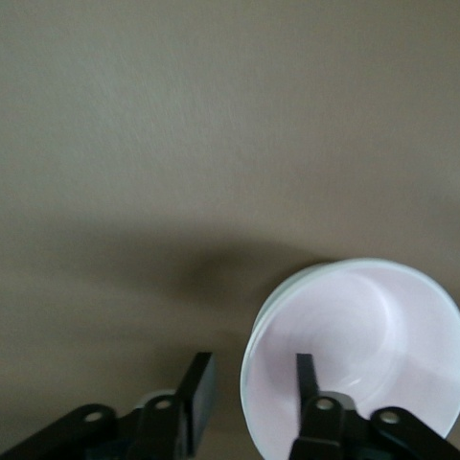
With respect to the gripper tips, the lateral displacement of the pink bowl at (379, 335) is 7.2 cm to the right.
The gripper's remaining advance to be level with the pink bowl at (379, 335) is 6.0 cm.
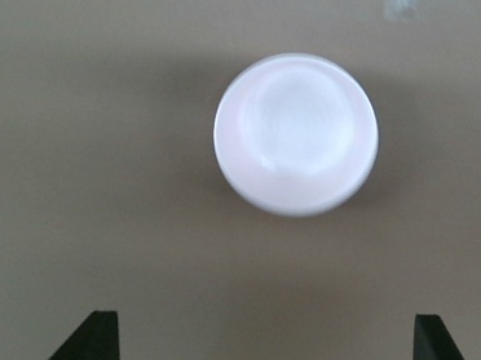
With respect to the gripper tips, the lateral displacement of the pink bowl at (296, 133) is 0.7 cm to the right.
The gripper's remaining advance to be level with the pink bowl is 24.1 cm.
